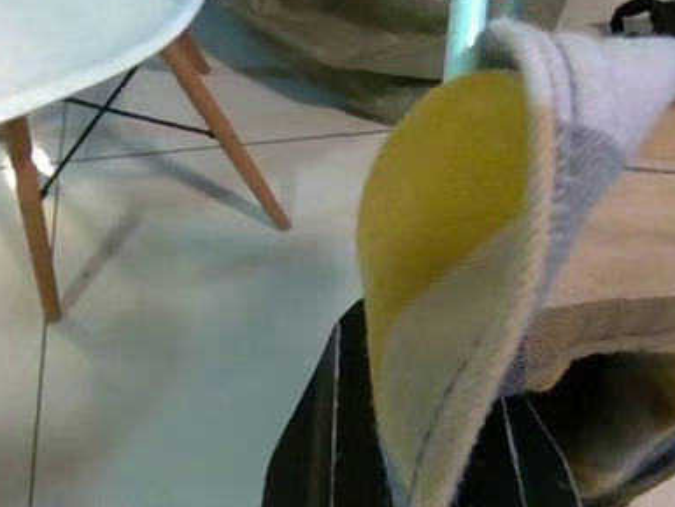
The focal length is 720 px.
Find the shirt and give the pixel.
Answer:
(556, 211)

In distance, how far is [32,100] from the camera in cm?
72.2

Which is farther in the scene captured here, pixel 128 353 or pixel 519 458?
pixel 128 353

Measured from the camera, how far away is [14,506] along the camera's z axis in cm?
88.4

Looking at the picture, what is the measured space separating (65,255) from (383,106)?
53.8 centimetres

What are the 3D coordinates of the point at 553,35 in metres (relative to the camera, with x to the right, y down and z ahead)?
(0.022, -0.022, 0.071)

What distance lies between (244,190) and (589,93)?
1.072m

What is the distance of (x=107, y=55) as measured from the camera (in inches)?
29.55

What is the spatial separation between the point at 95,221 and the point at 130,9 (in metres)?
0.397

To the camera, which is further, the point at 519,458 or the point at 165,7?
the point at 165,7

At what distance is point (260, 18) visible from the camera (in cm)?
101.9

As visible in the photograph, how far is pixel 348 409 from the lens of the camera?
0.076m

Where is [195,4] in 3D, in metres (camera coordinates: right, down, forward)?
(-0.145, -0.255, 0.718)

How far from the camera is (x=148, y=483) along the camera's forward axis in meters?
0.897

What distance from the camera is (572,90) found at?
65mm

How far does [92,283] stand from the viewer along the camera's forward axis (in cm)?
103.7

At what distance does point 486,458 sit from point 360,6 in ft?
3.133
